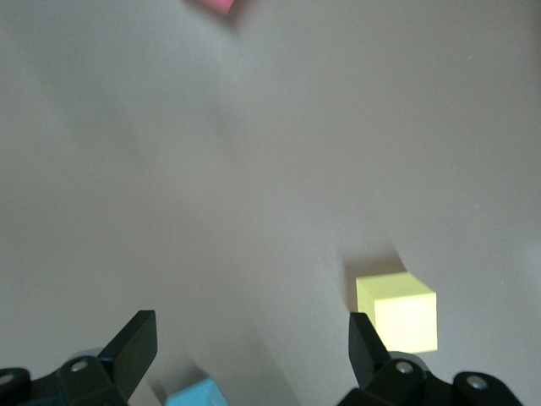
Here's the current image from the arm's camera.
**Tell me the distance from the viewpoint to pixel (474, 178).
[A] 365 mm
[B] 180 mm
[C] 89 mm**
[A] 365 mm

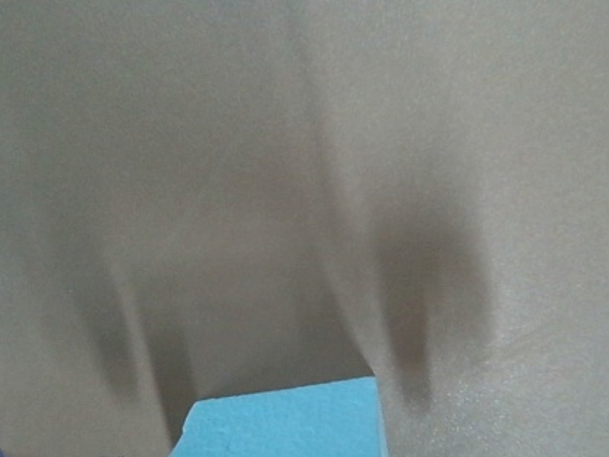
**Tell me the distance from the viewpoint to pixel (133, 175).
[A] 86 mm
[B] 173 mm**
[B] 173 mm

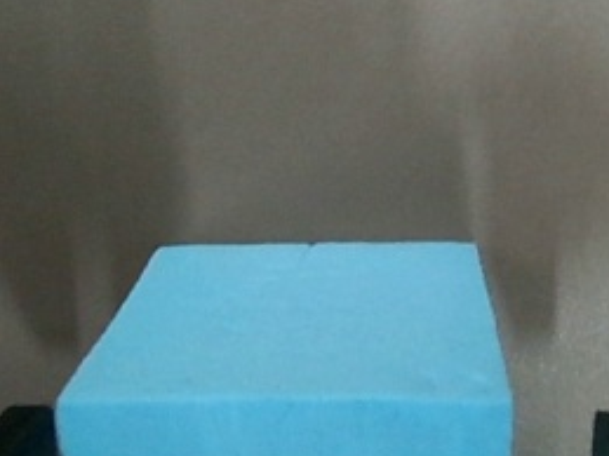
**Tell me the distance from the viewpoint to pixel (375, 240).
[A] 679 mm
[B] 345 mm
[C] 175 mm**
[C] 175 mm

